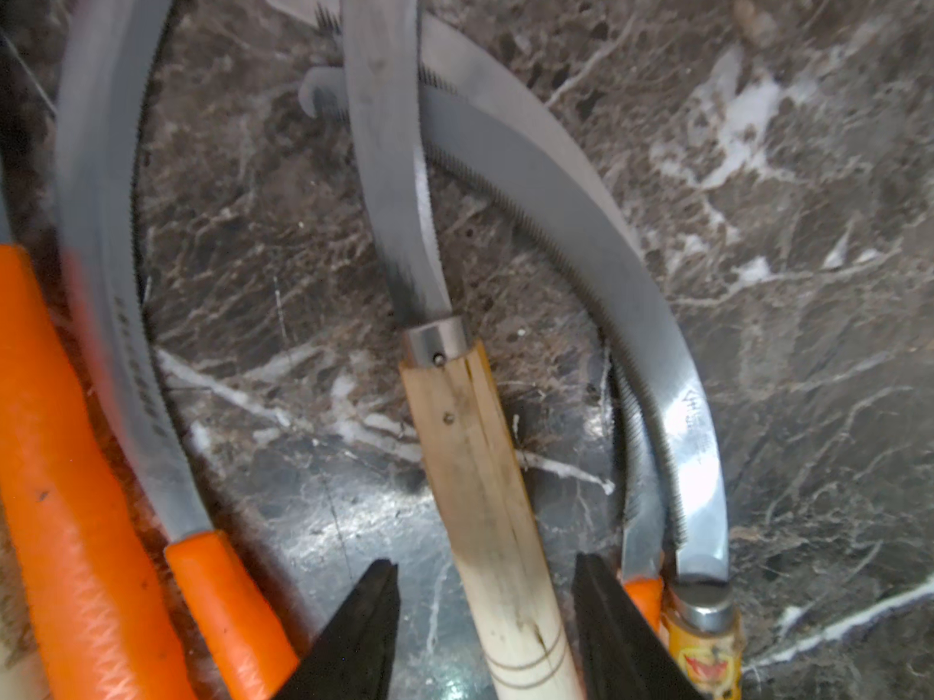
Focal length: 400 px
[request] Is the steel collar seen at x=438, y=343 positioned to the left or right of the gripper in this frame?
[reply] left
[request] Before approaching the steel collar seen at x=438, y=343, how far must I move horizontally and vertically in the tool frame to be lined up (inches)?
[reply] 0.5 left; 2.0 up
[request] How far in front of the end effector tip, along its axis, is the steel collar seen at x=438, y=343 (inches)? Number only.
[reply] 0.7
